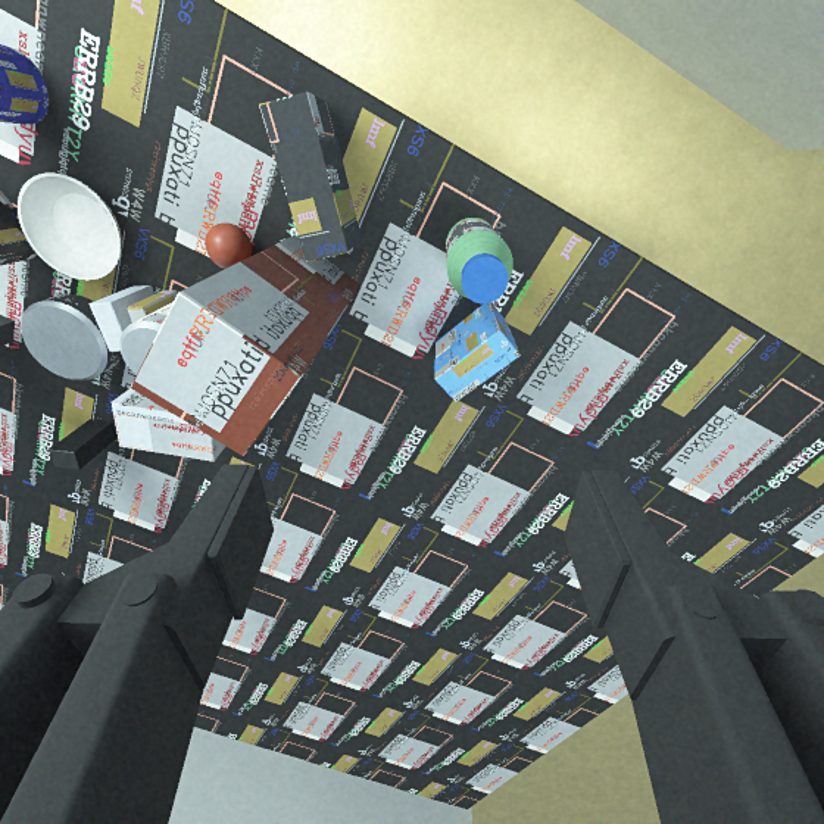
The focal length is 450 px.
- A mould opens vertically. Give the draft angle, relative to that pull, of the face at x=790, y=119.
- 0°
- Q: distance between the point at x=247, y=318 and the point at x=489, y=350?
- 191 mm
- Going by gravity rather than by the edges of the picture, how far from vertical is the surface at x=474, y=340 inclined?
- 1°
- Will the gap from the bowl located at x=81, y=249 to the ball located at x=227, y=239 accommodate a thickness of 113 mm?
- No
